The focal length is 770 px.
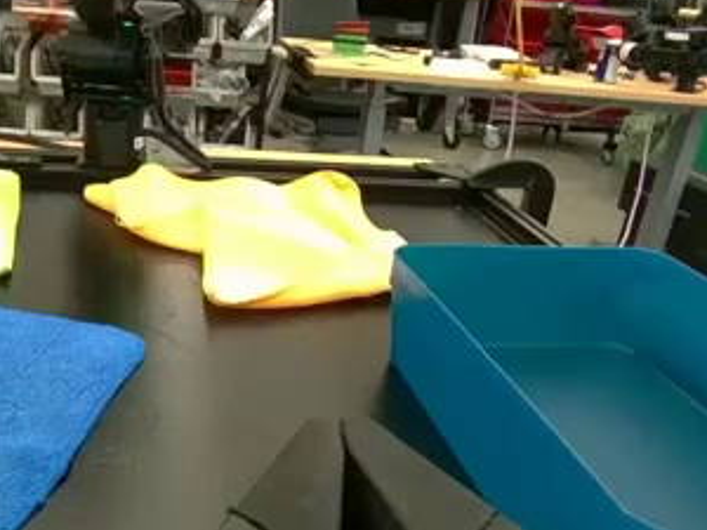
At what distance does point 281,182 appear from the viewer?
0.757 m

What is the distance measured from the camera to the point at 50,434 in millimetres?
349

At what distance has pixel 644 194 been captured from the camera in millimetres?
3177

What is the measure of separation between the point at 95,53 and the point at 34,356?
0.338 metres

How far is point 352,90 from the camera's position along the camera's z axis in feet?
9.355

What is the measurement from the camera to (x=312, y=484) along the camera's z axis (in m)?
0.080

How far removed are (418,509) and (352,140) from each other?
2.848 m

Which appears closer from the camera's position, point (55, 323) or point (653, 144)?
point (55, 323)

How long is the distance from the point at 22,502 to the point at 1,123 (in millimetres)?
2053

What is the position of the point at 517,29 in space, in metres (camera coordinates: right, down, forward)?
(0.817, -1.197, 4.111)

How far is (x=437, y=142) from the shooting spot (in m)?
3.715

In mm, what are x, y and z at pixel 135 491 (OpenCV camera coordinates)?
(-97, 101, 325)

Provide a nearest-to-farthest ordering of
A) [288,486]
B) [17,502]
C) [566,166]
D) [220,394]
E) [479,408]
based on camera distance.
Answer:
[288,486] < [17,502] < [479,408] < [220,394] < [566,166]

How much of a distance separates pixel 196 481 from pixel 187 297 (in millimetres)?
197

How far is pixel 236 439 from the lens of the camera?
0.373m

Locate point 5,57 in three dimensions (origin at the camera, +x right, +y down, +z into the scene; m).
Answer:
(-0.975, -0.582, 2.067)

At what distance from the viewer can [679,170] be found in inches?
112.37

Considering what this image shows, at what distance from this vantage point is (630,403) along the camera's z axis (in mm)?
467

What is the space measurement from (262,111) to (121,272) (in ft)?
5.966

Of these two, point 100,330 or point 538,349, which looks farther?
point 538,349

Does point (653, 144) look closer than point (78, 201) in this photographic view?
No

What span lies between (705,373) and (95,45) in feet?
1.740

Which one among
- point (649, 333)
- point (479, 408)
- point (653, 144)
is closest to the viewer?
point (479, 408)
